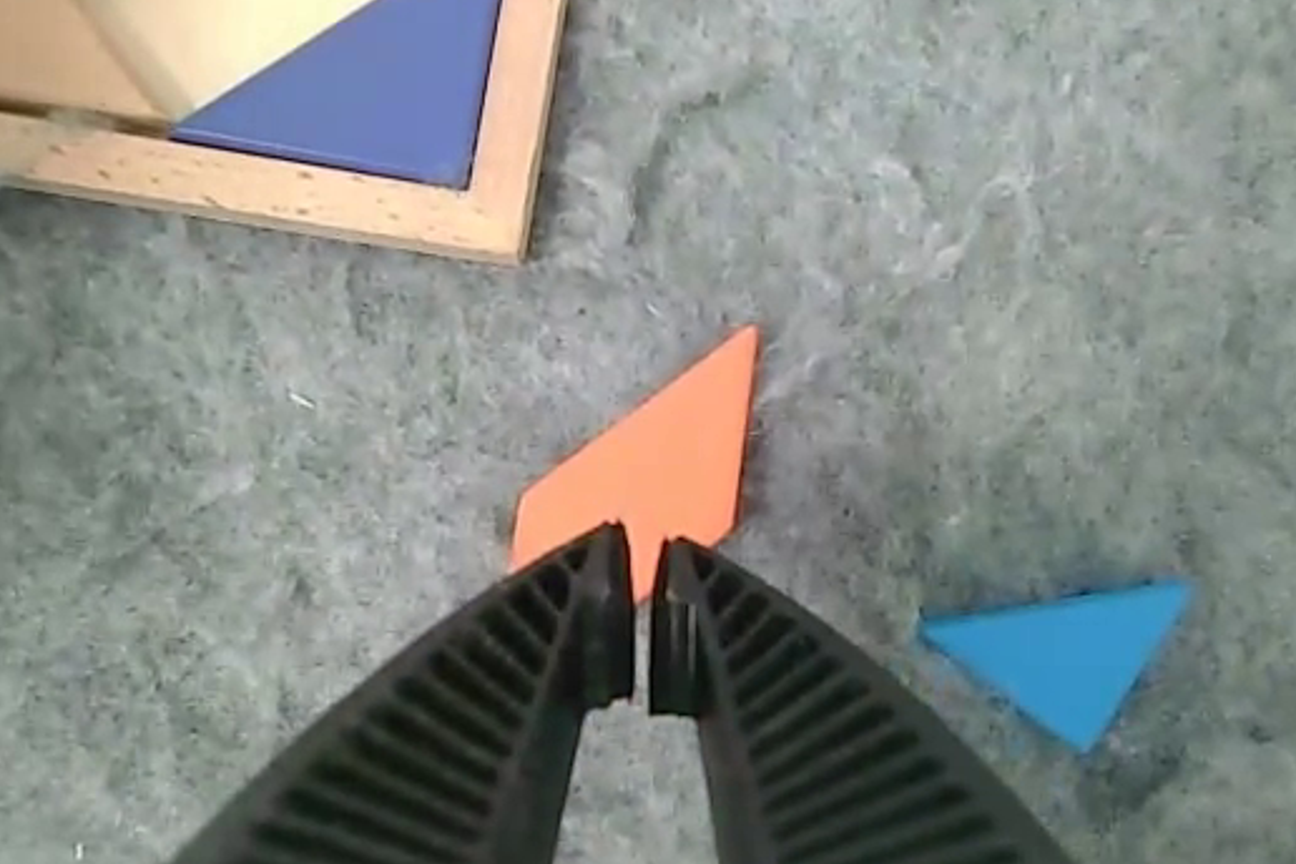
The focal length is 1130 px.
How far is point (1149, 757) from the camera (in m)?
0.197
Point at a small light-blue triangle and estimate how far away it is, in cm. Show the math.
Pixel: (1056, 649)
Endpoints: (1052, 601), (1075, 750)
Apparent span = sqrt((1075 - 1052)^2 + (750 - 601)^2) = 151 px
True span ≈ 2.5 cm
Depth = focal length * true span / apparent span = 1130 * 2.5 / 151 = 18.7 cm
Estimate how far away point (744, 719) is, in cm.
10.0
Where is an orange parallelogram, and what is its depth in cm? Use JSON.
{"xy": [651, 463], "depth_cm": 18.5}
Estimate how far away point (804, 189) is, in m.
0.202
